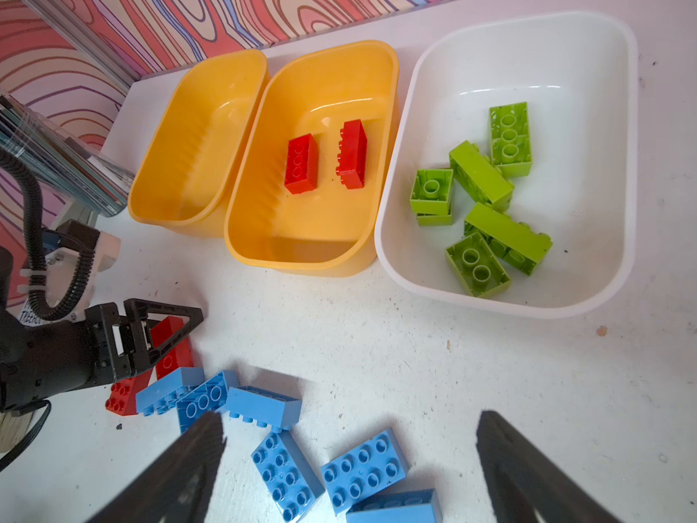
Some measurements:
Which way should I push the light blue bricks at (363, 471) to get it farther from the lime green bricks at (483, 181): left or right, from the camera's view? Left
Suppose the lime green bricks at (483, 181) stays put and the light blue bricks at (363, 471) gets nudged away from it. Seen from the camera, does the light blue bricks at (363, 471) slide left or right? Left
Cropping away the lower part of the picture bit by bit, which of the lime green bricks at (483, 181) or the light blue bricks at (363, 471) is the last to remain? The lime green bricks
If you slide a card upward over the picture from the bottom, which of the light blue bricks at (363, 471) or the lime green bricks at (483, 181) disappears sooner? The light blue bricks
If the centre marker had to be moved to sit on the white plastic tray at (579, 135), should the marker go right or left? Right
